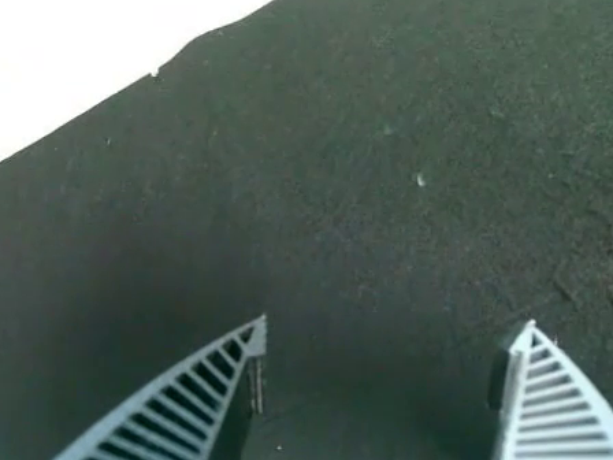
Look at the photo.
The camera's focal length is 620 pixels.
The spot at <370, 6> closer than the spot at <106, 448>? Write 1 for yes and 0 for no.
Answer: 0
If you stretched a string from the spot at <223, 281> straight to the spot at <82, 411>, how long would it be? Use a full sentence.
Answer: Taking depth into account, the spot at <223, 281> and the spot at <82, 411> are 5.2 in apart.
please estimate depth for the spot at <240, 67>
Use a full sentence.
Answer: The spot at <240, 67> lies at roughly 17.9 in from the camera.
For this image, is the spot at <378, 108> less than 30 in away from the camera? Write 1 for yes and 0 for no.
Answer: 1
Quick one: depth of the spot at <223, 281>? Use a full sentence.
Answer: The distance from the camera to the spot at <223, 281> is 16.2 in.
